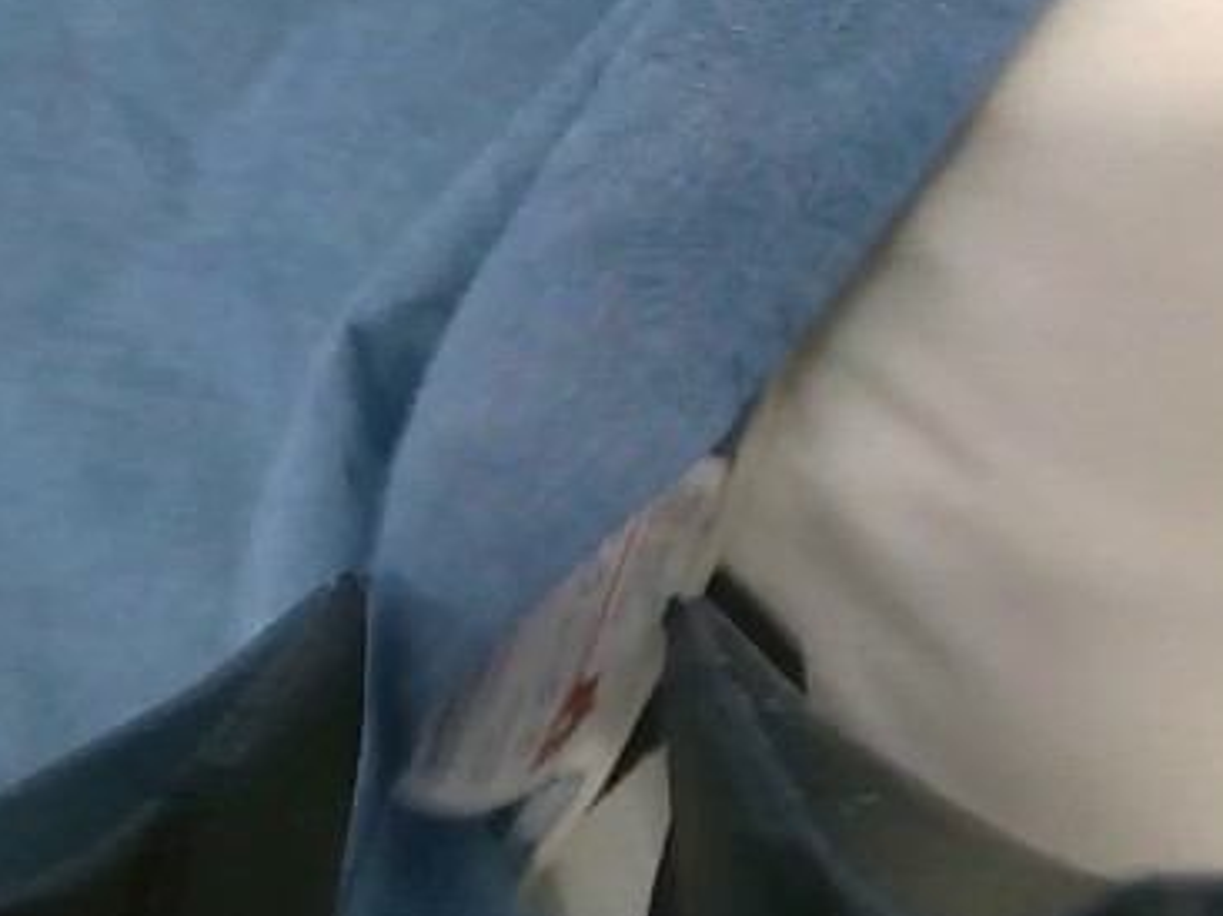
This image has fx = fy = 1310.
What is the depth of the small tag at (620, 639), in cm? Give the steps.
Real size ≈ 4.7 cm
Opposite edges: (465, 814), (718, 530)
Size in pixels = √((718 - 465)² + (814 - 530)²) = 380 px
Depth = focal length × real size / size in pixels = 1310 × 4.7 / 380 = 16.2 cm
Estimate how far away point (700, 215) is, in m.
0.15
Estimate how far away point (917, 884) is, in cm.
7.1
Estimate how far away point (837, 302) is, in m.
0.16
